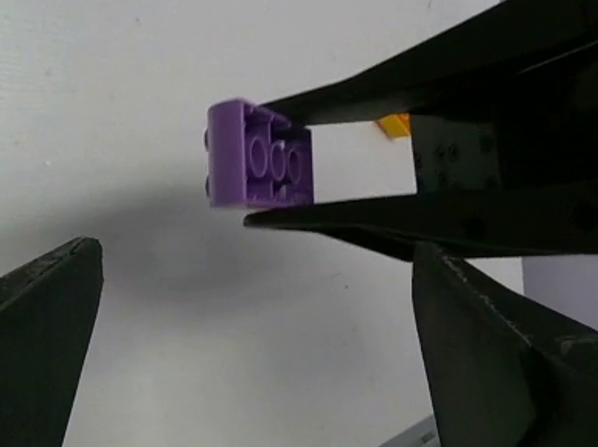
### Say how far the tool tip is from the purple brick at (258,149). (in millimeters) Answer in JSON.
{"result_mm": 54}

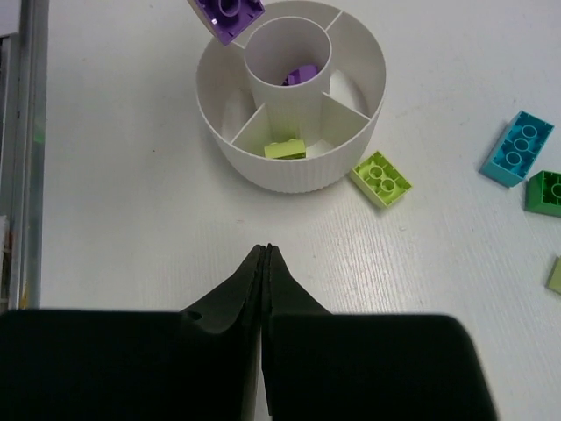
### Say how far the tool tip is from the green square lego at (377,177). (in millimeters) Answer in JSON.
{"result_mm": 194}

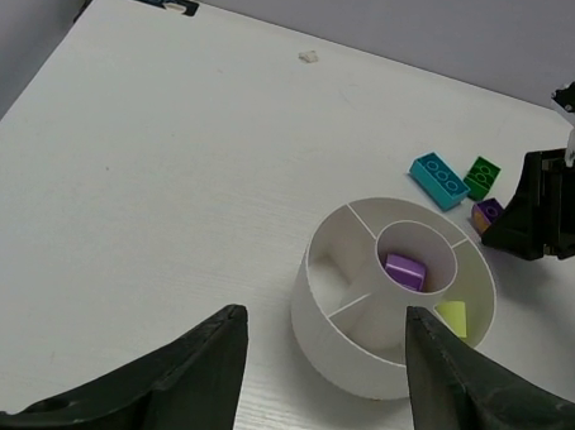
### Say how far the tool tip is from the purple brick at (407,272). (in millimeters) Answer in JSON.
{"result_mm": 238}

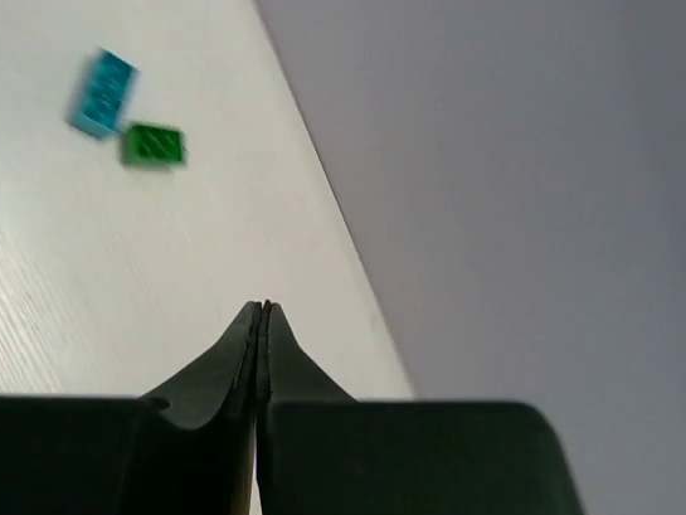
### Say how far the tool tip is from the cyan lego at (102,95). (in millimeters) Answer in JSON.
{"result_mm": 304}

